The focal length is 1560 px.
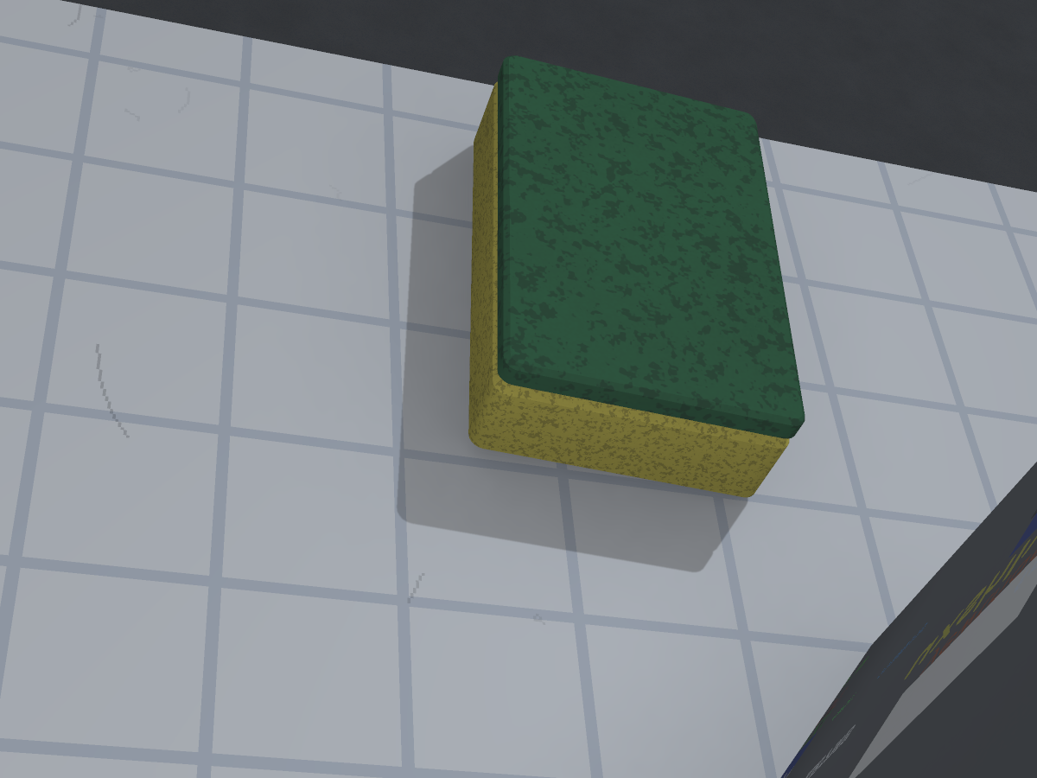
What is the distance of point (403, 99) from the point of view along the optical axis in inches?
14.16

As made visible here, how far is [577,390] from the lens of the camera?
28.4 cm

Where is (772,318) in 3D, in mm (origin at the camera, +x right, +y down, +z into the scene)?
(50, -14, 309)

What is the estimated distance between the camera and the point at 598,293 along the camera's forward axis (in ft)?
0.979

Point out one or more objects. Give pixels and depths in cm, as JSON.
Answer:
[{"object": "sponge", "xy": [626, 284], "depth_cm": 30.2}]

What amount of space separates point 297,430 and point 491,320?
42mm

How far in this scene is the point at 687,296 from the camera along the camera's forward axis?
30.6cm

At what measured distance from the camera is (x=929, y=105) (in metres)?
1.611

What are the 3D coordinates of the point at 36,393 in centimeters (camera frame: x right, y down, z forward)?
(-8.6, 0.1, 27.7)

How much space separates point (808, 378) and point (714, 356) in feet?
0.168

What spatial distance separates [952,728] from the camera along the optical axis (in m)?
0.142

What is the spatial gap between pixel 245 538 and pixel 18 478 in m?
0.039

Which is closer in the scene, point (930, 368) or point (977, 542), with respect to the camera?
point (977, 542)

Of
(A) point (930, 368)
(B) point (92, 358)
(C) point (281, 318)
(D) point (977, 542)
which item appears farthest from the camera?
(A) point (930, 368)

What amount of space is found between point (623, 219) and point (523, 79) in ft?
0.140

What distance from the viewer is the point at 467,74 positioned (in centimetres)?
141.0

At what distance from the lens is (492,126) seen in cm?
33.6

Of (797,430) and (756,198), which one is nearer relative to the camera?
(797,430)
